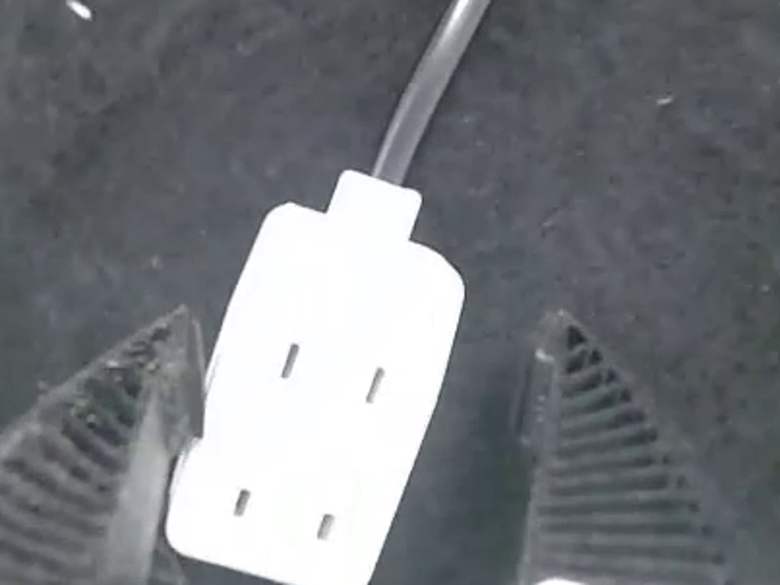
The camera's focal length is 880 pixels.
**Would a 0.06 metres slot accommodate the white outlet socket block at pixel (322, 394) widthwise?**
Yes.

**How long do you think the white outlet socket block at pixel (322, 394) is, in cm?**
About 5.4 centimetres.

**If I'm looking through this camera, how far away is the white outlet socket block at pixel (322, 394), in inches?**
About 4.5 inches.

